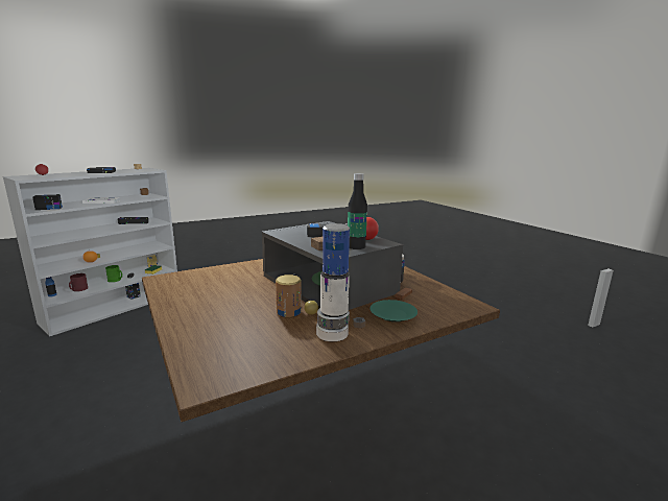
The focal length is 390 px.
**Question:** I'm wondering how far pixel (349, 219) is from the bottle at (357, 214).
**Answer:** Approx. 0.04 m.

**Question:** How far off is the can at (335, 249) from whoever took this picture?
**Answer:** Approx. 0.95 m.

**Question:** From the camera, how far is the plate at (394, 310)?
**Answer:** Approx. 1.19 m.

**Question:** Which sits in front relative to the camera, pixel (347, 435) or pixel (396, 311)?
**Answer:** Pixel (396, 311).

